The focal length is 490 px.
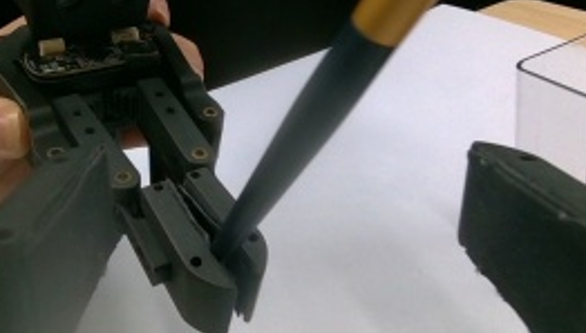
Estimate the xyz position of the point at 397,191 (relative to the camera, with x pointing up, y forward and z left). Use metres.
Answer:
(-0.015, 0.325, -0.066)

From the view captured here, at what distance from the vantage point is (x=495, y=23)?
49.9 centimetres

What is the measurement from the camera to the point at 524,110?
230mm

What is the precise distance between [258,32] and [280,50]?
0.088 m

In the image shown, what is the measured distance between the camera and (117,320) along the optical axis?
28.0 centimetres

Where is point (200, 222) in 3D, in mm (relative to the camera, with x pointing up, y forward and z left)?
(-16, 137, 26)

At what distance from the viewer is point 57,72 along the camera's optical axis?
0.510ft

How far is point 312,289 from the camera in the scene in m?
0.272

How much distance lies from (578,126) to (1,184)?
0.246 metres

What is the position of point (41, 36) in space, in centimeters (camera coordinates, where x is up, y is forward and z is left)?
(4.5, 15.8, 8.7)

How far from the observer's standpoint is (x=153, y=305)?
0.284 metres

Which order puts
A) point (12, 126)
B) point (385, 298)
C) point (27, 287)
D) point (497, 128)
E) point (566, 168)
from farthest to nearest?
point (497, 128)
point (385, 298)
point (566, 168)
point (12, 126)
point (27, 287)

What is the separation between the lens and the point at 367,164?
0.354 metres

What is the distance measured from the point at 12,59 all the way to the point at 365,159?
0.828 ft

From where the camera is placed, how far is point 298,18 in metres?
1.284

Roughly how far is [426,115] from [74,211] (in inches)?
13.66

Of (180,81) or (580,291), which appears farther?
(180,81)

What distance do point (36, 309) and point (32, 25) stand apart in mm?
123

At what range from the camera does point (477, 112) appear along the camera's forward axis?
0.378 m

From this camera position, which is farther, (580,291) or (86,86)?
(86,86)

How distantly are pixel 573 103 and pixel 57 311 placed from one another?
0.661 feet

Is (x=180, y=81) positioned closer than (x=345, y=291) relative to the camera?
Yes

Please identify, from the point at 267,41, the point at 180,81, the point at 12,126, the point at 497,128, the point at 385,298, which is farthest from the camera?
the point at 267,41
